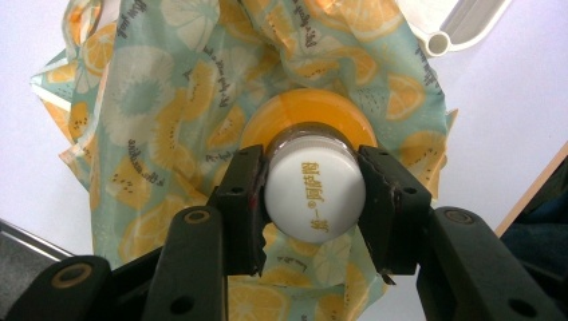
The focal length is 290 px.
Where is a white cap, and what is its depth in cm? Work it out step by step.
Pixel: (314, 190)
Edges: (305, 241), (326, 137)
Apparent span = √((326 - 305)² + (241 - 137)²) = 106 px
Actual span ≈ 3.5 cm
Distance = focal length × actual span / apparent span = 290 × 3.5 / 106 = 9.6 cm
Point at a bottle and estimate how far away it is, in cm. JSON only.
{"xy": [310, 129], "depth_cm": 10.8}
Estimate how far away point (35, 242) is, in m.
0.276
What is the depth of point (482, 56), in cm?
22.6
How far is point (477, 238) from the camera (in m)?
0.063
